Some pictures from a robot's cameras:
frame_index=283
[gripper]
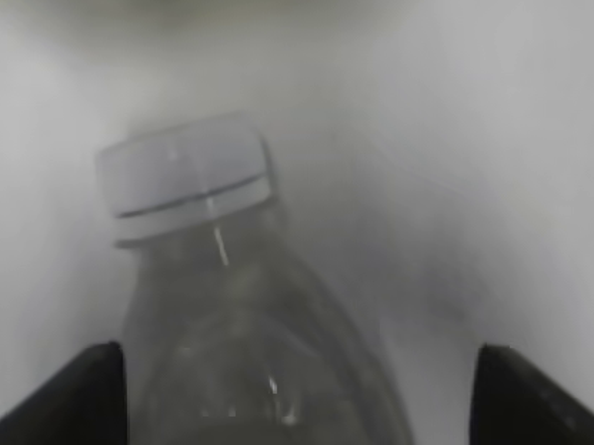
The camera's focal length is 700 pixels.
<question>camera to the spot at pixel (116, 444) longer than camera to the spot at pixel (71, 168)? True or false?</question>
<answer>false</answer>
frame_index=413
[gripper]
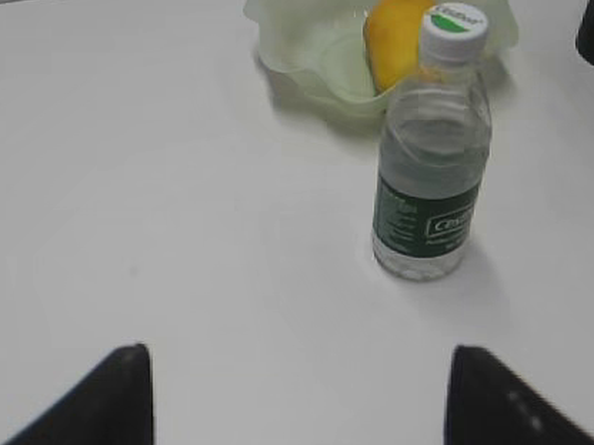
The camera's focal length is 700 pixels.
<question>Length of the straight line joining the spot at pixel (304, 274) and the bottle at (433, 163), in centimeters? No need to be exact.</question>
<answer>12</answer>
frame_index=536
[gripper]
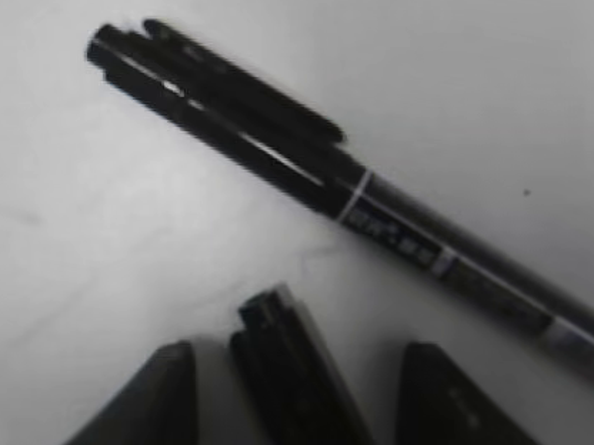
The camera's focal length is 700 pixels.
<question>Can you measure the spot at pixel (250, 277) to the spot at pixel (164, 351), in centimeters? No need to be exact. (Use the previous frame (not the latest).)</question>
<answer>7</answer>
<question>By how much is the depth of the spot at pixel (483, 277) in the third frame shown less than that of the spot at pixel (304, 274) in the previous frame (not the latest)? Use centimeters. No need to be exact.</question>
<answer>33</answer>
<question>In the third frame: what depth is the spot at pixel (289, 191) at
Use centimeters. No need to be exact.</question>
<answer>11</answer>
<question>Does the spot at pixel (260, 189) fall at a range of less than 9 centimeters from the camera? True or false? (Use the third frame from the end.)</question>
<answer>false</answer>
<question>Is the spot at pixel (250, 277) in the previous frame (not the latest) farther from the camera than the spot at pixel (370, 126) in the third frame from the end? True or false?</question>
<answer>true</answer>
